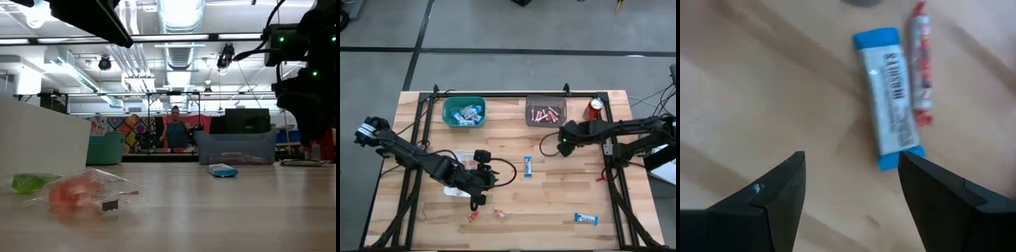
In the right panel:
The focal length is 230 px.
Tell me the sideways offset of the slim pink stick located at (920, 63) relative to the end effector. Answer in centimetres. 4.8 cm right.
If the end effector travels 14 cm straight along where it's pointed, does it stop short of the slim pink stick located at (920, 63)? Answer yes or no. No.
Teleop question: on the wrist feed, do I drive up or down to aim at the slim pink stick located at (920, 63)? Up.
